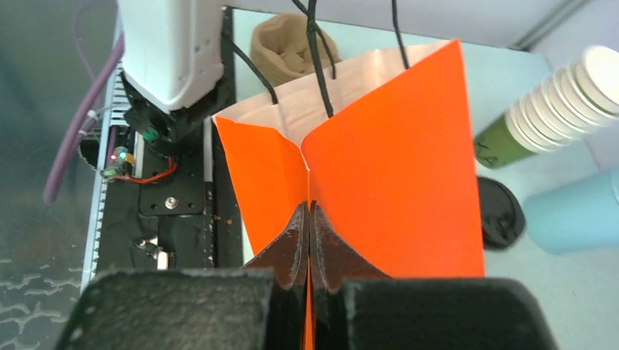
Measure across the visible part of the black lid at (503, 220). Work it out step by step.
True size: about 8.0 cm
Opposite edges: (499, 182), (506, 248)
Size in the image = sqrt((506 - 499)^2 + (248 - 182)^2) = 66 px
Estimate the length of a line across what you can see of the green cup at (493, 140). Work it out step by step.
True size: about 6.5 cm
Opposite edges: (484, 129), (511, 162)
Size in the image = sqrt((511 - 484)^2 + (162 - 129)^2) = 43 px
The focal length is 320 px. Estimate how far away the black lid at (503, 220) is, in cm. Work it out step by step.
Distance = focal length * true size / size in the image = 320 * 8.0 / 66 = 38.8 cm
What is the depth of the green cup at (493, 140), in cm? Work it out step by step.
Distance = focal length * true size / size in the image = 320 * 6.5 / 43 = 48.4 cm
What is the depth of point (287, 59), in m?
0.467
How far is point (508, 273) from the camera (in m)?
0.469
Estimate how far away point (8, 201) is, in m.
0.328
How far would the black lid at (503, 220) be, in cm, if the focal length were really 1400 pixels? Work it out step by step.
Distance = focal length * true size / size in the image = 1400 * 8.0 / 66 = 169.7 cm
